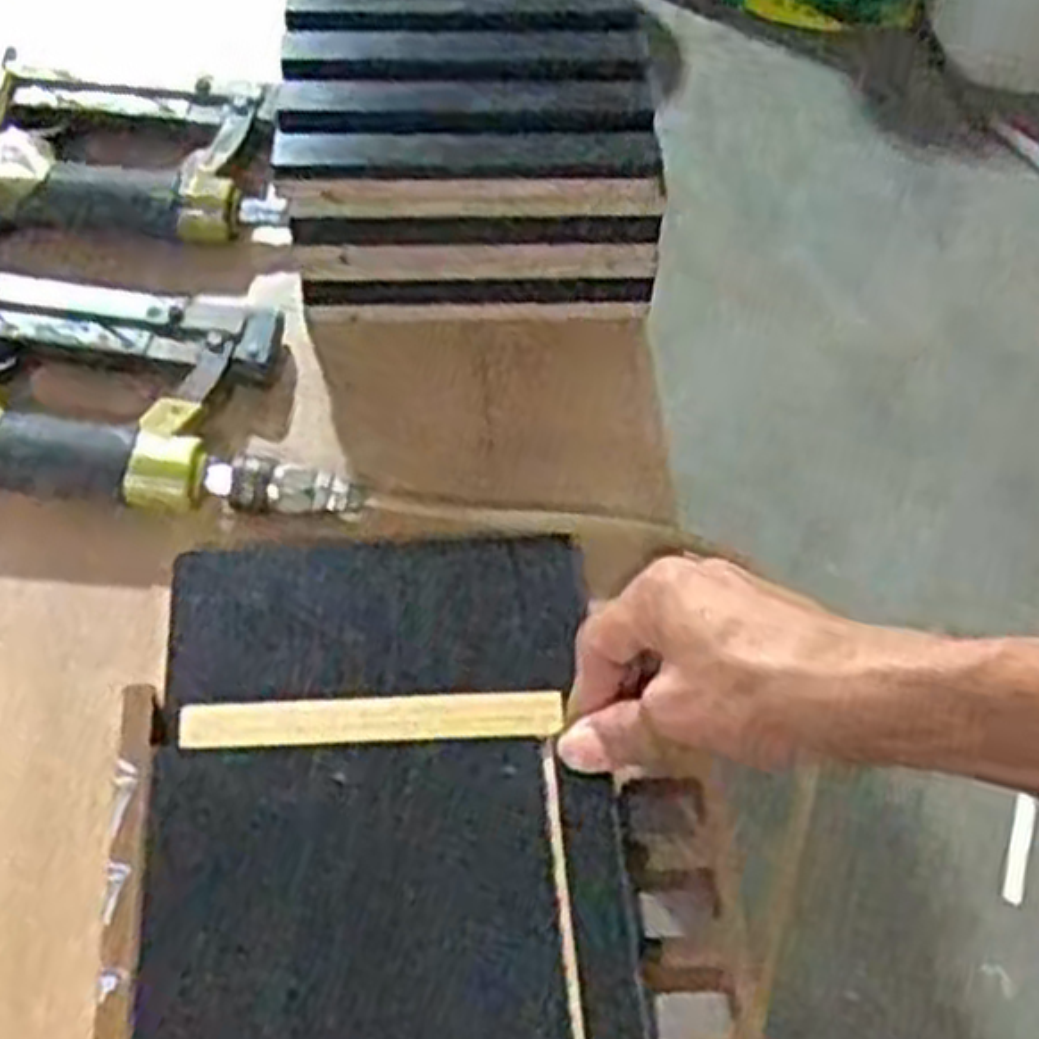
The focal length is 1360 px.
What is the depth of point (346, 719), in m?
0.53
